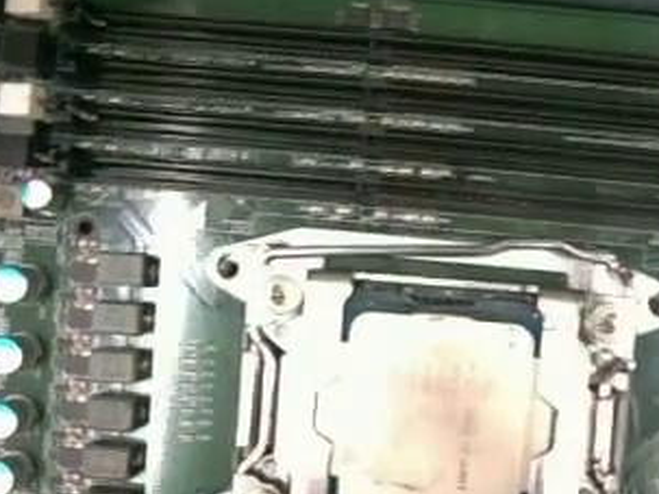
| estimated depth of the point at [396, 397] | 18 centimetres. |
| range to the cpu located at [433, 416] | 18 centimetres. |
| the point at [651, 199] distance from viewpoint | 19 centimetres. |
